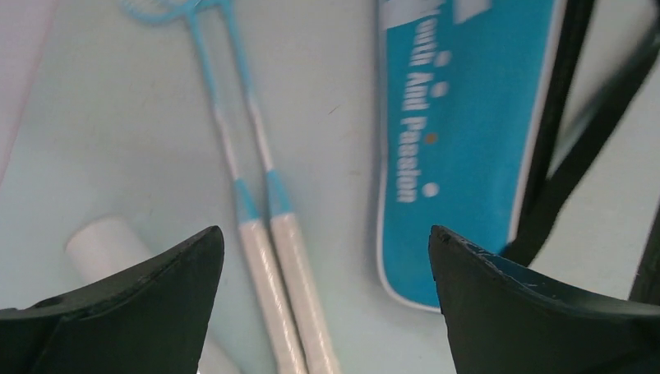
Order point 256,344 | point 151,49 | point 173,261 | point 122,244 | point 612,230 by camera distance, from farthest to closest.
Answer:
point 151,49 → point 122,244 → point 256,344 → point 612,230 → point 173,261

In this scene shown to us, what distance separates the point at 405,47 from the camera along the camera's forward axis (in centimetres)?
30.0

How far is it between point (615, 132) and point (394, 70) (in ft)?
0.604

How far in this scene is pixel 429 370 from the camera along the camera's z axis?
30.4cm

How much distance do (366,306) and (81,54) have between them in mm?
471

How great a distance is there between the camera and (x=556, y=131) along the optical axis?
0.964 ft

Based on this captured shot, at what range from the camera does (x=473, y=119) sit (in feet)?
0.872

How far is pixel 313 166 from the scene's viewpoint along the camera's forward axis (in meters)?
0.351

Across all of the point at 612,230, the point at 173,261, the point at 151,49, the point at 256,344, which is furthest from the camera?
the point at 151,49

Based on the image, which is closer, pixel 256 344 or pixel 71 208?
pixel 256 344

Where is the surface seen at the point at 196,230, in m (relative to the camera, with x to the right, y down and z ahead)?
(-0.145, 0.047, 0.382)

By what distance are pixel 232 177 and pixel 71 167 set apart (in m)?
0.233

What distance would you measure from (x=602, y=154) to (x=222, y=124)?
355 mm

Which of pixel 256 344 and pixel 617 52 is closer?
pixel 617 52

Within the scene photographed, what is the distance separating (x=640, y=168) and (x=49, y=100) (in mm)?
650

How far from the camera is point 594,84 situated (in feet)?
0.949

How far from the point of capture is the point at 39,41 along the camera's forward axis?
468mm

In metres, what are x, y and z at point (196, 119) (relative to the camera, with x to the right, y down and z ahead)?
(-0.150, -0.076, 0.396)

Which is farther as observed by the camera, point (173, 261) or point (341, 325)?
point (341, 325)

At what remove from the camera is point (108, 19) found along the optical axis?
446 mm

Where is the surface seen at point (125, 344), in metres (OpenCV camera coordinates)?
(-0.045, 0.035, 0.077)

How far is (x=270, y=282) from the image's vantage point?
329 mm
